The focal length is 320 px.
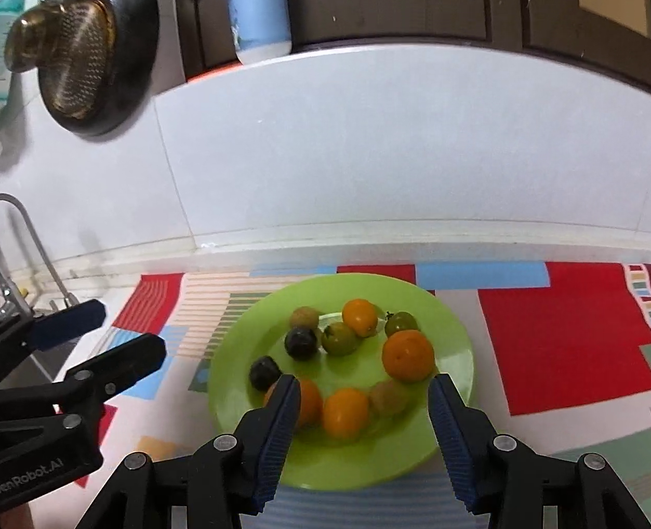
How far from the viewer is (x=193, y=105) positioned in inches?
11.53

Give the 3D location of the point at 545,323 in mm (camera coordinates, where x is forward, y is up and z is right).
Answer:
(253, -54, 212)

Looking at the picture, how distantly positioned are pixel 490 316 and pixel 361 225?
0.548 feet

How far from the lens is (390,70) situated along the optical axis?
0.251 meters

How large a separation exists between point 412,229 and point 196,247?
27.1cm

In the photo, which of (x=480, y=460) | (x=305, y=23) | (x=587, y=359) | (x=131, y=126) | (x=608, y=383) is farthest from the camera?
(x=131, y=126)

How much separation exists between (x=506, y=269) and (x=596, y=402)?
178 millimetres

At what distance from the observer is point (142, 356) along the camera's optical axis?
5.06 inches

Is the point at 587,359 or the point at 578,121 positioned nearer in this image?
the point at 587,359

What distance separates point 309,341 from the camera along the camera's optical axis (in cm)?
25.8

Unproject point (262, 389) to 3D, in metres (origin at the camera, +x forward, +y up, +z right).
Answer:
(0.240, -0.099, -0.052)

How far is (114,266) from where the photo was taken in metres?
0.426

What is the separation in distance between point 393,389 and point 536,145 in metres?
0.275

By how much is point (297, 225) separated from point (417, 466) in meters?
0.275

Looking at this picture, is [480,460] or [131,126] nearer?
[480,460]

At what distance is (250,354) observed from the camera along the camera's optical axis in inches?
10.72

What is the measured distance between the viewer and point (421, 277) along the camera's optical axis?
32.7 centimetres

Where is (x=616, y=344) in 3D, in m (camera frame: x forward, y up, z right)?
(0.210, -0.072, 0.284)

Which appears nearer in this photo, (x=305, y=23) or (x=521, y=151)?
(x=521, y=151)

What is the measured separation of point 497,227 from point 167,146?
386mm

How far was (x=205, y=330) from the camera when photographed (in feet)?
1.073

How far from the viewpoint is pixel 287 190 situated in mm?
339

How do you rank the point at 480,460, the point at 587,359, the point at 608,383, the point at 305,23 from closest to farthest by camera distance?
the point at 480,460
the point at 608,383
the point at 587,359
the point at 305,23
